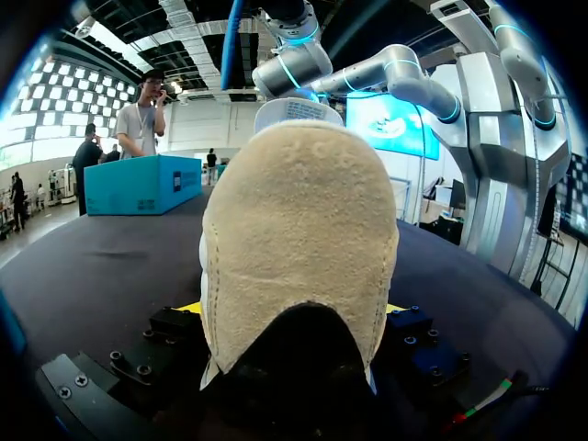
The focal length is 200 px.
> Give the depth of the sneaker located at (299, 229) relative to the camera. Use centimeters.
5.7 centimeters
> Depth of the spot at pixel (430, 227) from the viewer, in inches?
82.4 inches
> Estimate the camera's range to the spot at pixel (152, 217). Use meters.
0.358 meters
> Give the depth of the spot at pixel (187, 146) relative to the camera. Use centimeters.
570.5 centimeters
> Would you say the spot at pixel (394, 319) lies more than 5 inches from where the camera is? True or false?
false
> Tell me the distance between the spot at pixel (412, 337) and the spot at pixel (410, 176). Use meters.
3.502 meters
